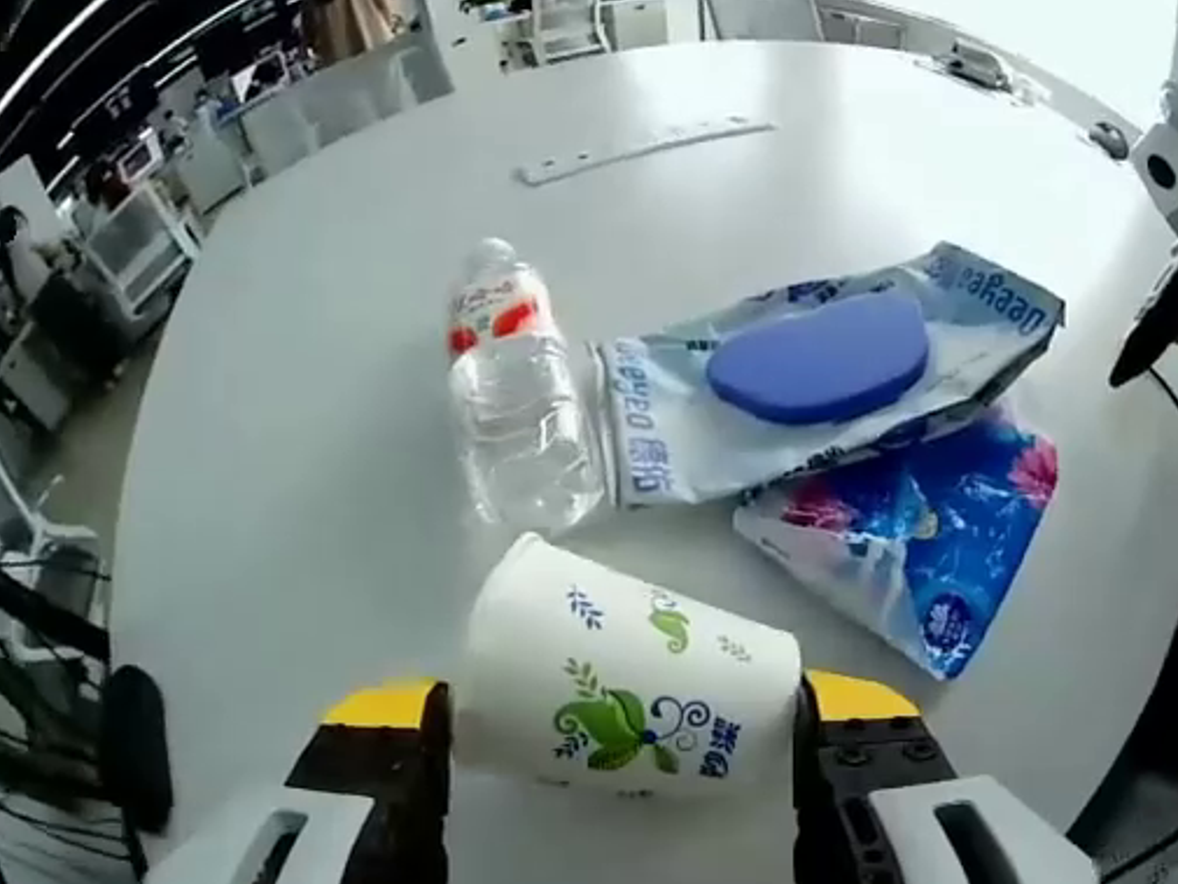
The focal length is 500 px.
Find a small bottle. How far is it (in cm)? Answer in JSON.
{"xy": [526, 442], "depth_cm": 18.5}
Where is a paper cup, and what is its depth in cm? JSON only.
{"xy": [614, 682], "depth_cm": 10.2}
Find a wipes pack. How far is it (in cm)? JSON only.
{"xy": [682, 446], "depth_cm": 20.2}
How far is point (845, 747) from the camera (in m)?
0.076
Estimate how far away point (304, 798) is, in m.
0.054
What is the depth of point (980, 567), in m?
0.148
